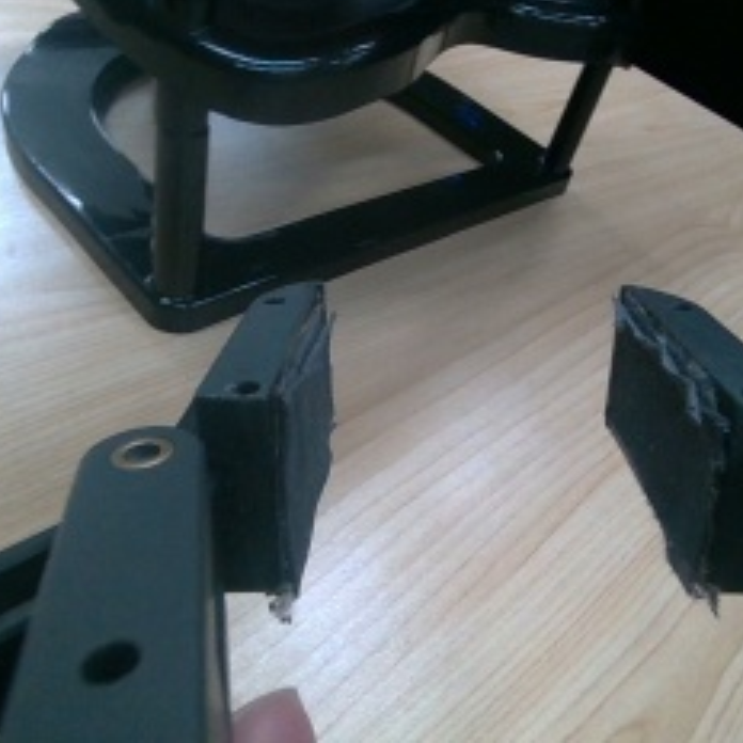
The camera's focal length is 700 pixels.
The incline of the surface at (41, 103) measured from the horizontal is 1°.
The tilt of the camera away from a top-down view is 46°.
